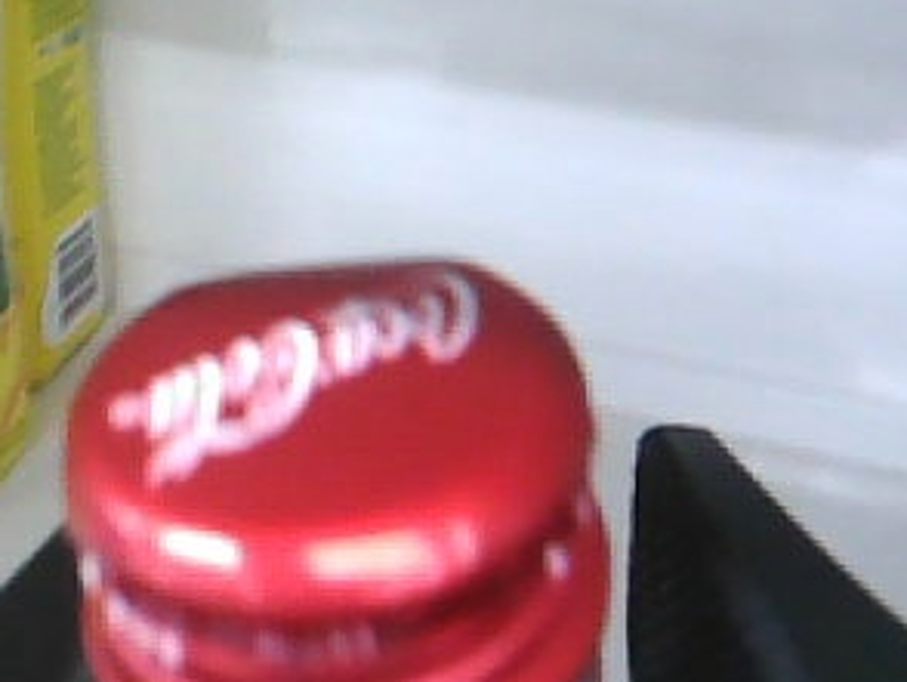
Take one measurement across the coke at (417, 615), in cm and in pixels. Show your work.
Physical size ≈ 2.7 cm
Endpoints: (87, 662), (607, 589)
Size in the image = √((607 − 87)² + (662 − 589)²) = 525 px
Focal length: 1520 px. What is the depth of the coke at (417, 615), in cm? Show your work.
Depth = focal length × physical size / size in the image = 1520 × 2.7 / 525 = 7.8 cm
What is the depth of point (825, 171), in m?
0.39
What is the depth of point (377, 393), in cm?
8.0
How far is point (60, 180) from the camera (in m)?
0.40
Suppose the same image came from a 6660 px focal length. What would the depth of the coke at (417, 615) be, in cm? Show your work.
Depth = focal length × physical size / size in the image = 6660 × 2.7 / 525 = 34.3 cm
